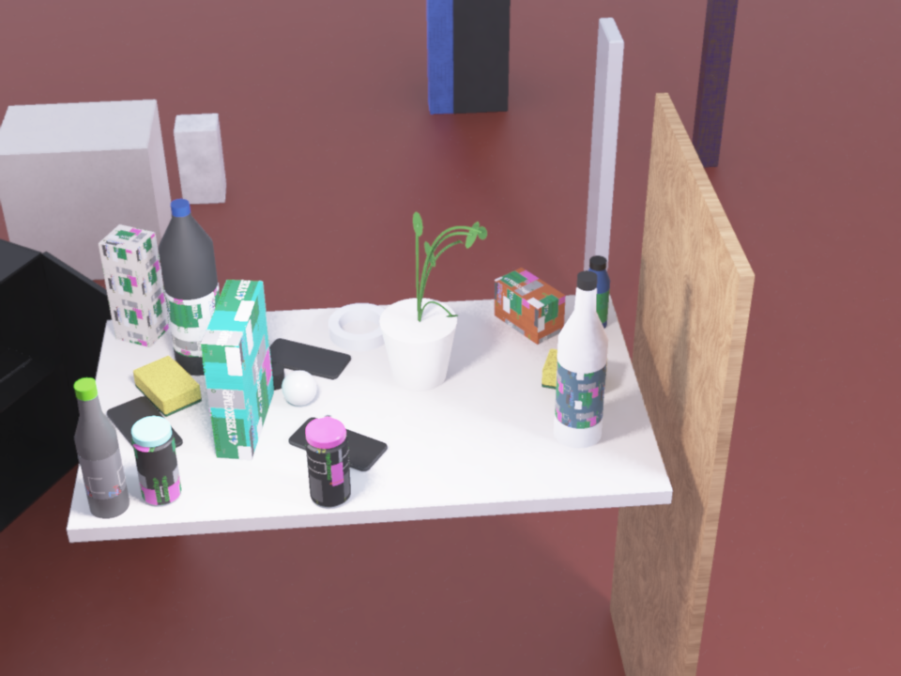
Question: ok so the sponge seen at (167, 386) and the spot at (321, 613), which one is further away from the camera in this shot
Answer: The spot at (321, 613) is more distant.

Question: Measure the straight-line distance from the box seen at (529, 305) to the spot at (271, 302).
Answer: It comes to 1.76 m.

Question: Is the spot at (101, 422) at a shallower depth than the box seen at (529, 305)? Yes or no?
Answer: Yes.

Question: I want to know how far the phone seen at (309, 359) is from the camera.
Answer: It's roughly 2.38 m from the lens.

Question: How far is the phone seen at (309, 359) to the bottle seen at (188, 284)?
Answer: Around 0.26 m.

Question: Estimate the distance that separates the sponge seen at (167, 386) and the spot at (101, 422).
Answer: roughly 0.29 m

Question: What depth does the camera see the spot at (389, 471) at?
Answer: That's 2.16 m.

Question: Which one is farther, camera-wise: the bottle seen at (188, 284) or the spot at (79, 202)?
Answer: The spot at (79, 202) sits farther back.

